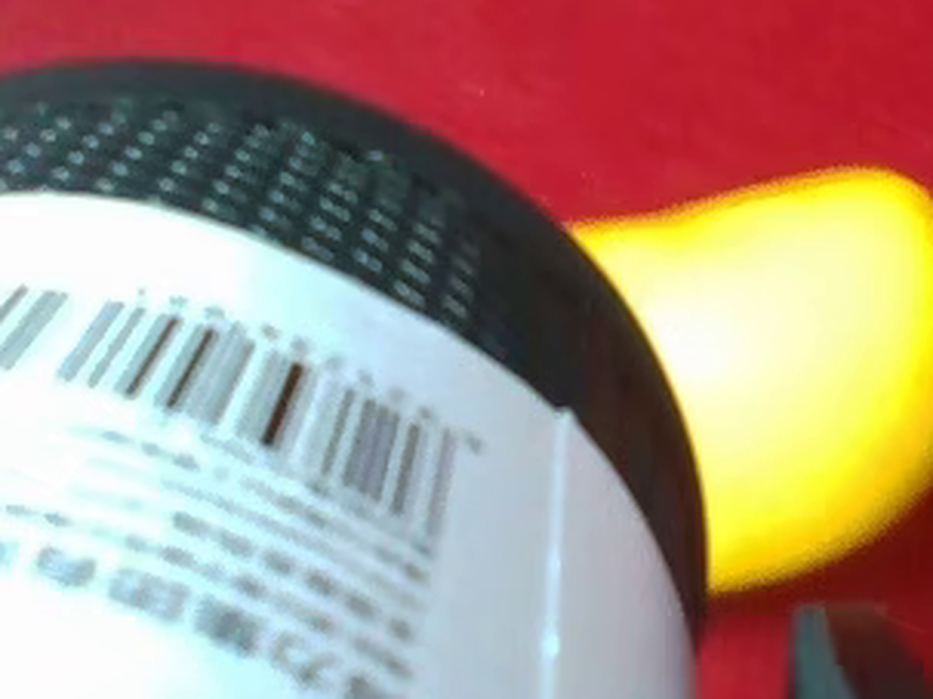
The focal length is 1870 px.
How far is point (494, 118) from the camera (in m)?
0.33
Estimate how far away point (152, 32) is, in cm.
33.7
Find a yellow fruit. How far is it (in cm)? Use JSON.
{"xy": [817, 315], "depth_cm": 27.8}
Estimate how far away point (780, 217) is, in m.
0.29
